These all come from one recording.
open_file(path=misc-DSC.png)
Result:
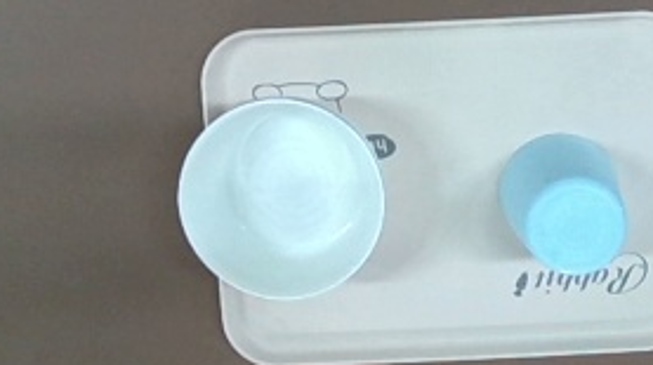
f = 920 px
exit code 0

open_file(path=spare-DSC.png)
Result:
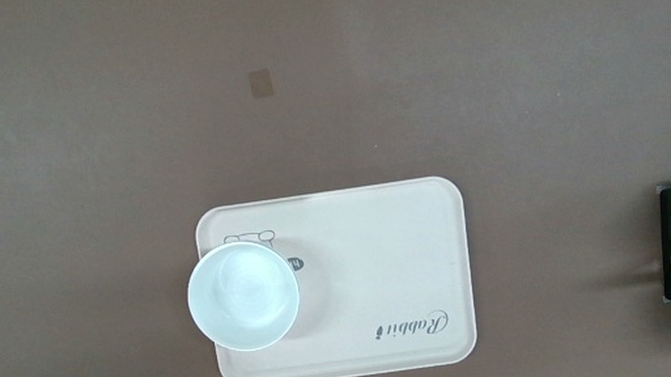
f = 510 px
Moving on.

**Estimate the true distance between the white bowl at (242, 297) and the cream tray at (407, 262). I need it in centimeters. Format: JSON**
{"value_cm": 19.3}

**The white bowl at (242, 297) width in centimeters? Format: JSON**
{"value_cm": 12.0}

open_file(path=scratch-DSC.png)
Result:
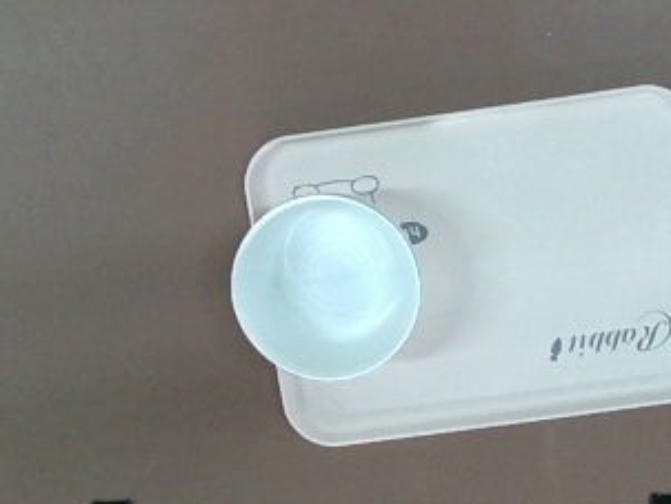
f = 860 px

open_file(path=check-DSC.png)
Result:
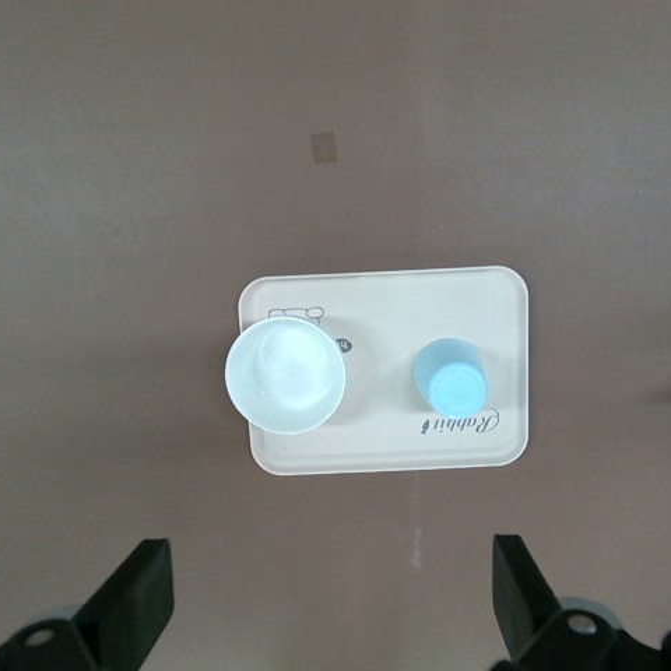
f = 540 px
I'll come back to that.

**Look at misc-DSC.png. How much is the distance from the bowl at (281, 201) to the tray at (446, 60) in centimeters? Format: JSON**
{"value_cm": 13.5}

